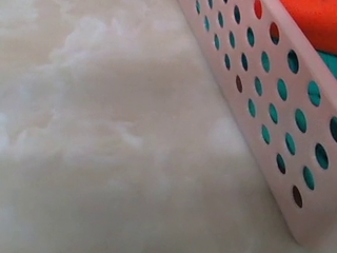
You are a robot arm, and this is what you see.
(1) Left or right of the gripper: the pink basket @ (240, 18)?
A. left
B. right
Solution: B
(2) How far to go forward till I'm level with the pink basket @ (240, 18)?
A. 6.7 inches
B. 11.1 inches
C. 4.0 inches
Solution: C
